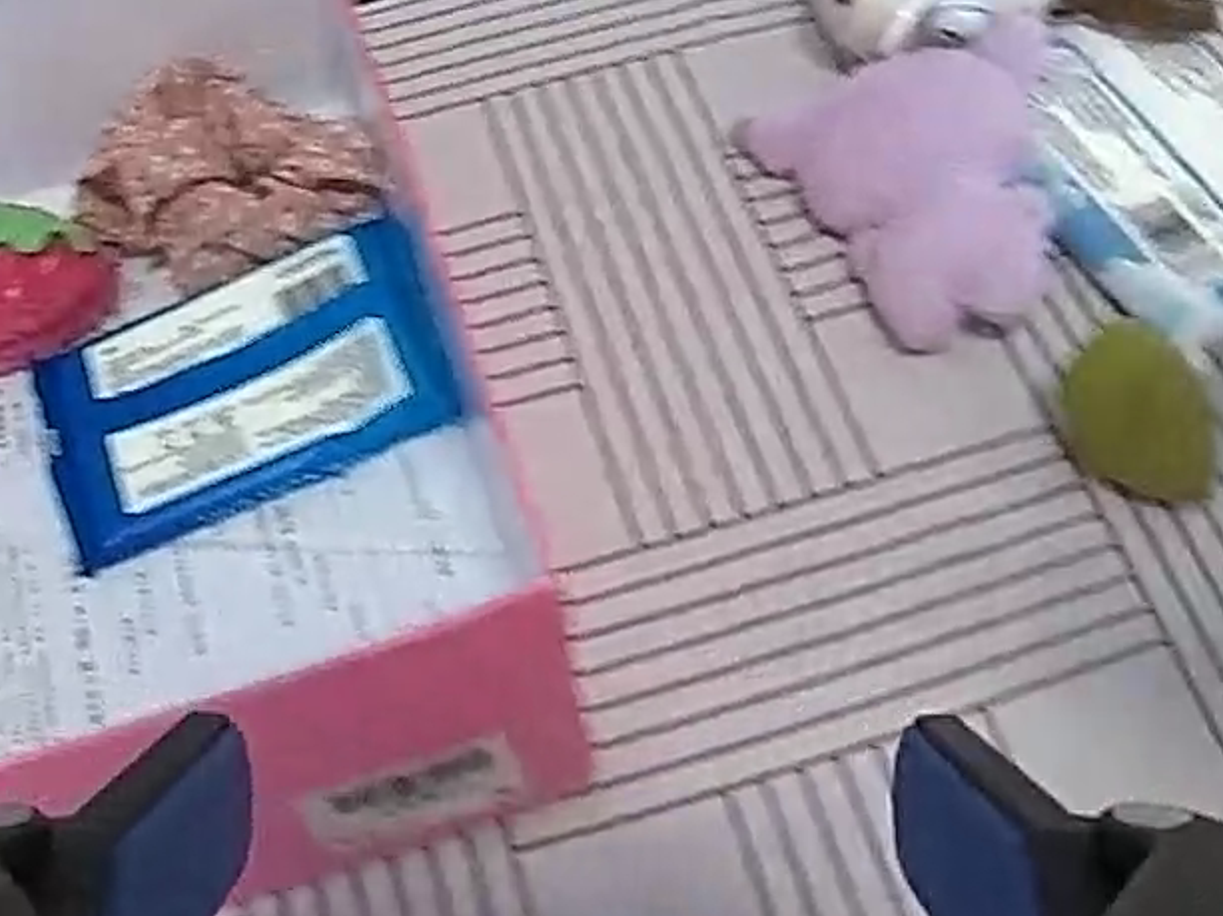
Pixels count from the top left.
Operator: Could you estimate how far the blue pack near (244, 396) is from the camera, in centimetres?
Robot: Approx. 44.5 cm
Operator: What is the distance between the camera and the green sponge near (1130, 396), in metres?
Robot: Approx. 0.392 m
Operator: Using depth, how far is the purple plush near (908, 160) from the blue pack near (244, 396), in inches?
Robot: Approx. 8.5 in
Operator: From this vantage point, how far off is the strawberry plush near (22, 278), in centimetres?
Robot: Approx. 46.0 cm
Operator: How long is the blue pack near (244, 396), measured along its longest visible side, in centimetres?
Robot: Approx. 12.7 cm
